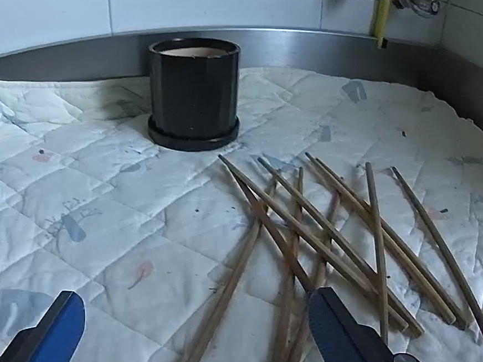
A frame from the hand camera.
**Depth to the dark cylindrical cup at 193,84, please. Measure in m. Digits only.**
0.346

**Hey, how wide's the dark cylindrical cup at 193,84 in m? Digits only.**
0.097

